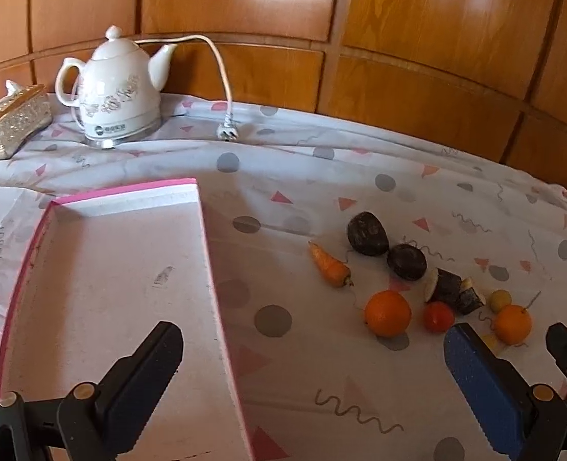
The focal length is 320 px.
**Question:** Depth order question: does the pink tray @ (x=110, y=284) come after the spot at pixel (x=247, y=457) going away from the camera?
a) Yes
b) No
**Answer:** a

**Question:** Depth order question: does the spot at pixel (x=296, y=299) come after the white kettle @ (x=118, y=90) going away from the camera?
a) Yes
b) No
**Answer:** b

**Question:** Depth order question: does the spot at pixel (x=403, y=439) come after the spot at pixel (x=542, y=71) going away from the camera?
a) Yes
b) No
**Answer:** b

**Question:** Depth order question: does the spot at pixel (x=109, y=36) come after the spot at pixel (x=562, y=287) going away from the camera?
a) No
b) Yes
**Answer:** b

**Question:** is the camera less than 80 mm away from the spot at pixel (x=278, y=419)
a) No
b) Yes
**Answer:** a

